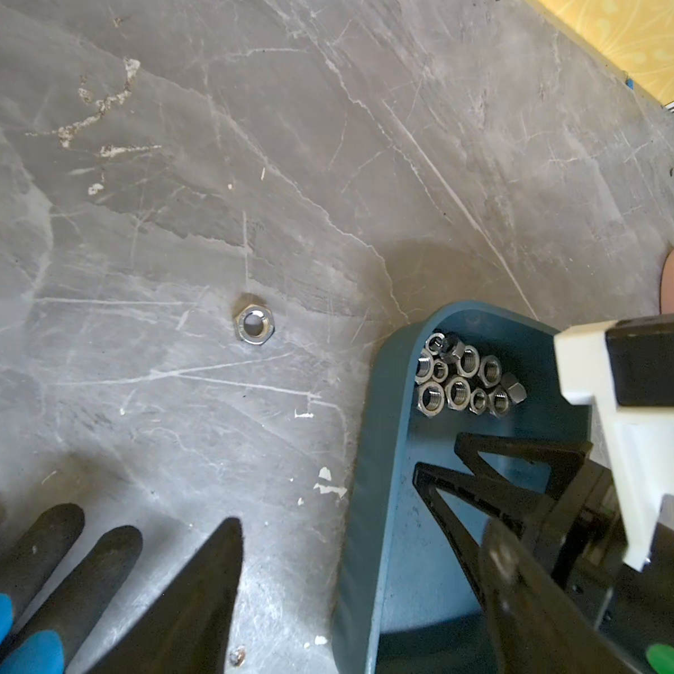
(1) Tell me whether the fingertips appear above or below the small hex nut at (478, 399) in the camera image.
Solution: below
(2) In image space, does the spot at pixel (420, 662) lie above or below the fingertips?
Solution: below
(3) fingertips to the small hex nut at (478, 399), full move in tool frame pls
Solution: 100 mm right; 98 mm down; 184 mm forward
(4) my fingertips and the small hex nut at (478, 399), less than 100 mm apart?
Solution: no
